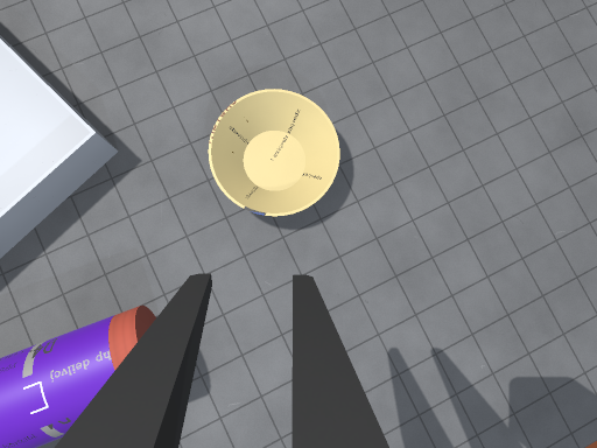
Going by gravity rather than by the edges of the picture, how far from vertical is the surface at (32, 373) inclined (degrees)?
about 63 deg
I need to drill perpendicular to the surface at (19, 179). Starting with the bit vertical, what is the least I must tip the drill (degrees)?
about 0 deg
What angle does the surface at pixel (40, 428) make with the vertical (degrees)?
about 53 deg
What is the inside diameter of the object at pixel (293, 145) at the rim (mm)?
about 82 mm
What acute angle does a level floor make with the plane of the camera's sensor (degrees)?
about 8 deg
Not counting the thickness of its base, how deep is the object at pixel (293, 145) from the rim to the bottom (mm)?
about 21 mm
